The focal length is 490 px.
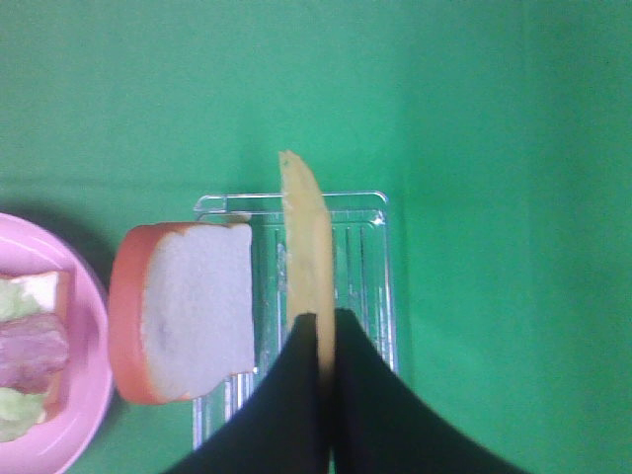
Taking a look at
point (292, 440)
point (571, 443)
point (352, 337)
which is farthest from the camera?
point (571, 443)

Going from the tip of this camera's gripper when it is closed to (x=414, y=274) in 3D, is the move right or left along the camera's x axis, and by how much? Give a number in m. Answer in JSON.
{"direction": "right", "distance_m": 0.073}

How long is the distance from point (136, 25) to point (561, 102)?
33.4 centimetres

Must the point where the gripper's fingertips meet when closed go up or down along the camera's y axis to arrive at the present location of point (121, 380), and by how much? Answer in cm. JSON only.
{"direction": "down", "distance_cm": 4.8}

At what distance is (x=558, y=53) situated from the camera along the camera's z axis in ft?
1.23

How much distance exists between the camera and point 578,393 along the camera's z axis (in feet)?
1.17

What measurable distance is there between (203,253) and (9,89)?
0.24 m

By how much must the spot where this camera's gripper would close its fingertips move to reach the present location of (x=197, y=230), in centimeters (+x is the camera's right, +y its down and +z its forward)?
(-6.9, -2.5, 16.6)

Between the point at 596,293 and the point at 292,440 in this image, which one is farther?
the point at 596,293

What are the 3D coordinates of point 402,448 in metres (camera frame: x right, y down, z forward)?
(0.011, 0.030, 0.065)

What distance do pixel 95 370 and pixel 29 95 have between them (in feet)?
0.73

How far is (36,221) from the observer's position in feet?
1.28

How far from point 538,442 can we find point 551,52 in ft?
0.94

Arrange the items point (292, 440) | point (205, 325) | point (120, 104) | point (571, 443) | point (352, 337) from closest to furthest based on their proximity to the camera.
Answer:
point (292, 440) < point (352, 337) < point (205, 325) < point (571, 443) < point (120, 104)

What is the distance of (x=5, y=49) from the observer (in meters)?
0.40

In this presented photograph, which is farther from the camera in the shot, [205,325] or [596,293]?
[596,293]

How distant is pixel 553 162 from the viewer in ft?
1.21

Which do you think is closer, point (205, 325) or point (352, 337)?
point (352, 337)

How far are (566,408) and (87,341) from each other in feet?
1.16

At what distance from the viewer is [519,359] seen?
1.182ft

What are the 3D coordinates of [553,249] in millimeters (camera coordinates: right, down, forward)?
(174, 22, 365)

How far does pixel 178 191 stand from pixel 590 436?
13.80 inches

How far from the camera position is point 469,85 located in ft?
1.24

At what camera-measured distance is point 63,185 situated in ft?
1.28

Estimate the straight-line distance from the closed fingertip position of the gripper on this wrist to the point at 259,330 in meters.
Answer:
0.26

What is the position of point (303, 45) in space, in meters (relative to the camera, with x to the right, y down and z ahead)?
(-0.010, -0.135, 0.387)

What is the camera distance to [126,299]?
24.1cm
